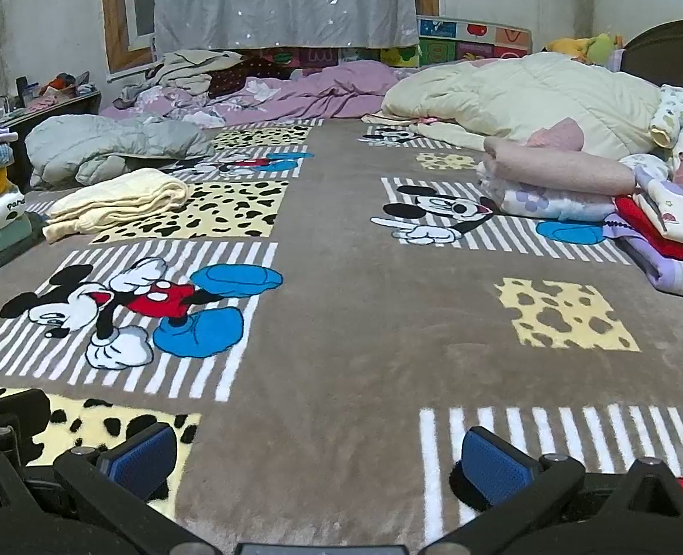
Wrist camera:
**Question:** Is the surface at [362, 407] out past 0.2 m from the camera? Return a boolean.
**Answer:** true

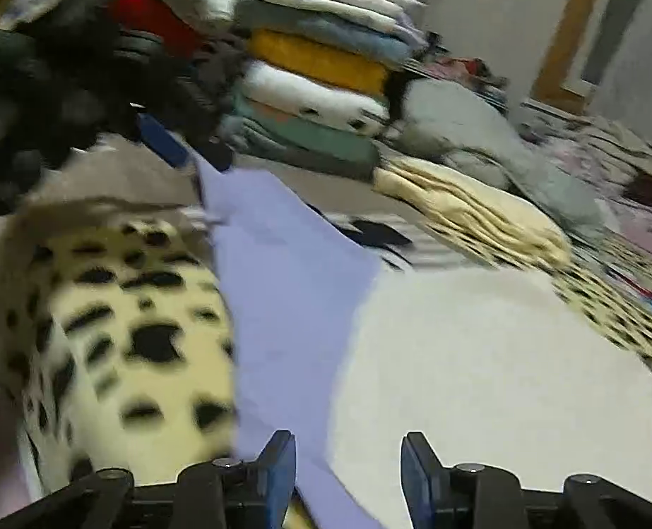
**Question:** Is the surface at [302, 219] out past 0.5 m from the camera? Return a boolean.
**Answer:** false

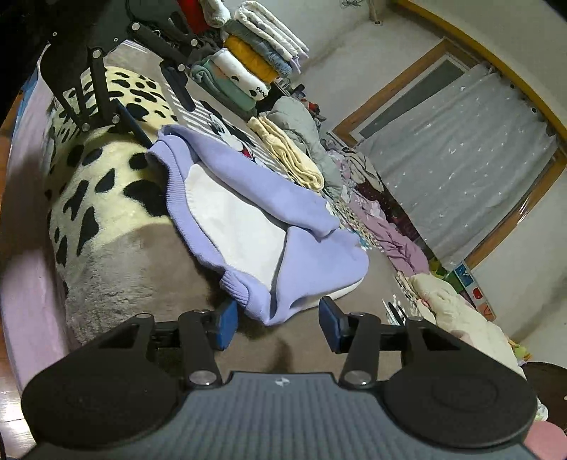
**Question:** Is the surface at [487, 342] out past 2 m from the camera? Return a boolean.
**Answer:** false

